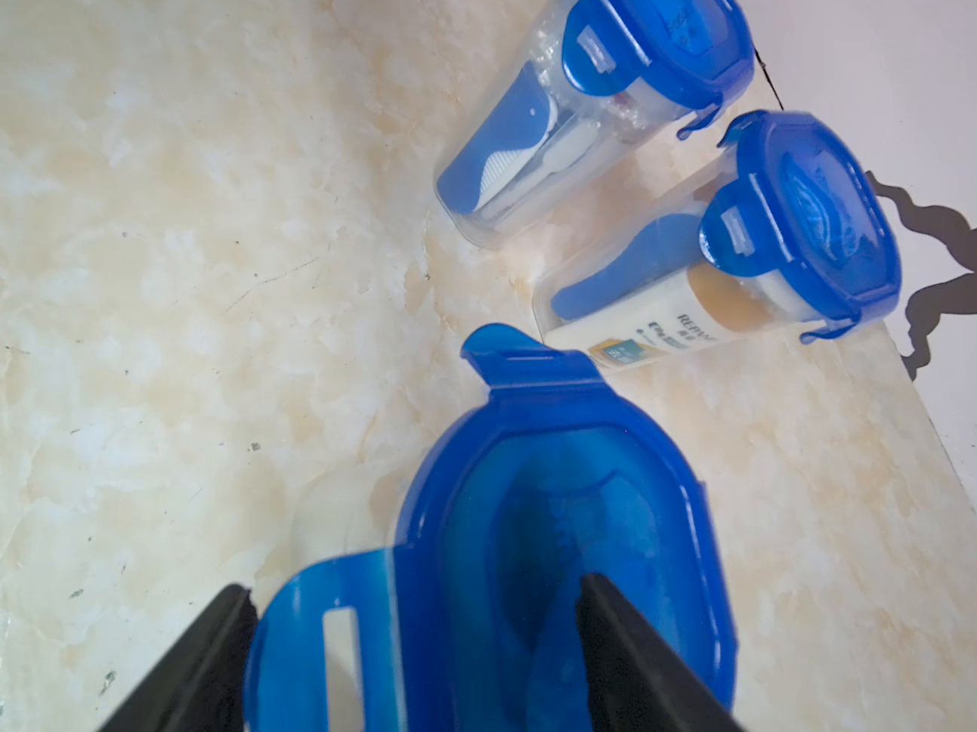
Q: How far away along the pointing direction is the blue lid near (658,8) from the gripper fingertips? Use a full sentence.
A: Along where the gripper points, the separation between its tips and the blue lid near (658,8) is 0.158 meters.
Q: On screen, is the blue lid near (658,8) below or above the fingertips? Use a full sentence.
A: In the photo, the blue lid near (658,8) is above the fingertips.
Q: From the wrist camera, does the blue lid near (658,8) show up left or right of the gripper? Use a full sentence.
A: To line up with the blue lid near (658,8), the gripper must shift right.
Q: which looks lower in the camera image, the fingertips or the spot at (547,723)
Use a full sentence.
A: The spot at (547,723) is lower in the camera image.
